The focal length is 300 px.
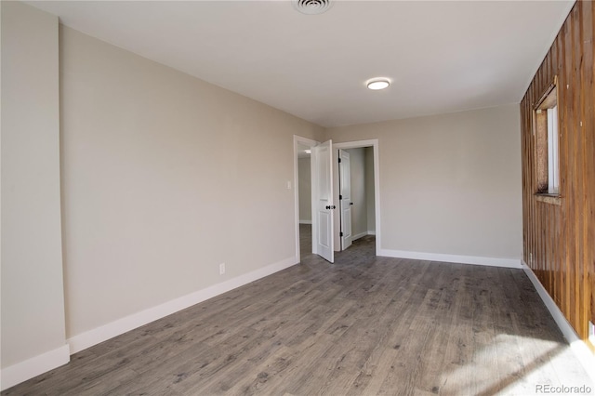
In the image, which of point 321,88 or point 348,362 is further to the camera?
point 321,88

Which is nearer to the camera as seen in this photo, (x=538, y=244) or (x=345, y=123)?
(x=538, y=244)

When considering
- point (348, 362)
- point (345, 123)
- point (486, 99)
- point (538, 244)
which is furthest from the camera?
point (345, 123)

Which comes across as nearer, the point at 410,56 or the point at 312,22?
the point at 312,22

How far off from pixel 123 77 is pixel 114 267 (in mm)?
1654

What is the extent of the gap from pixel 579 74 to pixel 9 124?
3.72 meters

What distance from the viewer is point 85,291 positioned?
234 centimetres

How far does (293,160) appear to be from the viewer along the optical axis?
4.94 m

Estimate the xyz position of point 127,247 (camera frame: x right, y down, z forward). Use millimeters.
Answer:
(-1502, 440, 2627)

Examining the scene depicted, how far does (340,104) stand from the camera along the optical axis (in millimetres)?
4348

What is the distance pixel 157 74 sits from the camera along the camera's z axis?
2.89m

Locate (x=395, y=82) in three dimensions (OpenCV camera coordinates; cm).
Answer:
(116, -136, 349)

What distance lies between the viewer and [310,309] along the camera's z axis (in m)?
3.04

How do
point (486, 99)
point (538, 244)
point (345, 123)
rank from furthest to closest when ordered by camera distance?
1. point (345, 123)
2. point (486, 99)
3. point (538, 244)

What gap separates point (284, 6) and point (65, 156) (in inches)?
76.9

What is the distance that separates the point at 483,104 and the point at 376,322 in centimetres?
372

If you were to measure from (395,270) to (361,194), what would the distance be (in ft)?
10.7

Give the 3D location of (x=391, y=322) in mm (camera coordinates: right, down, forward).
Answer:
(856, 1126, 2691)

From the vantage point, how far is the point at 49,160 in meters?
2.07

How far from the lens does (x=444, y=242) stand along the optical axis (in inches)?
196

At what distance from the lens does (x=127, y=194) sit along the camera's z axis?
2631 millimetres

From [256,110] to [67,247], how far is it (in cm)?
275

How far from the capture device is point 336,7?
208 centimetres
